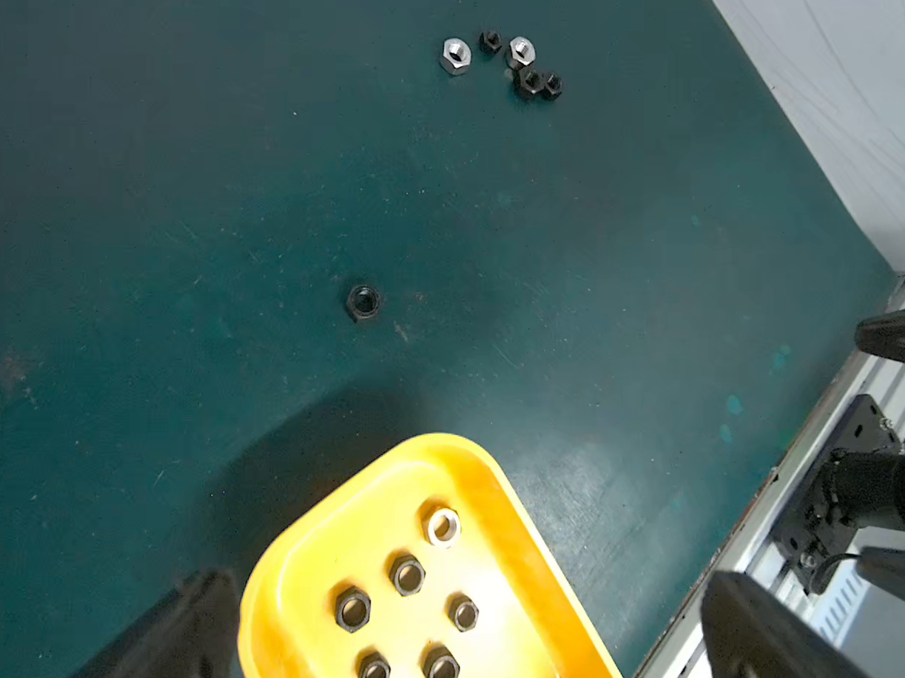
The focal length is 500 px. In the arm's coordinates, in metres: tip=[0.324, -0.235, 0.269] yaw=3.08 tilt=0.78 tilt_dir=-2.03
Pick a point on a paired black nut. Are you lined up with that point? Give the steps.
Paired black nut: pixel (406, 571)
Spot straight below the gripper: (340, 496)
Gap right in the image ≈ 0.050 m
Gap up in the image ≈ -0.050 m
Image right, in the arm's axes = (cos(yaw), sin(yaw)) = (cos(3.08), sin(3.08)) = (-0.998, 0.062)
Image up, in the arm's axes = (-sin(yaw), cos(yaw)) = (-0.062, -0.998)
Move = gap right * image right + gap up * image up = 0.050 * (-0.998, 0.062) + (-0.050) * (-0.062, -0.998) = (-0.047, 0.053) m
Target = tip + move = (0.324, -0.235) + (-0.047, 0.053) = (0.277, -0.182) m
Distance to move = sqrt((-0.047)^2 + 0.053^2) = 0.071 m
Lined up (within 0.02 m)? 0.071 >= 0.02, so no
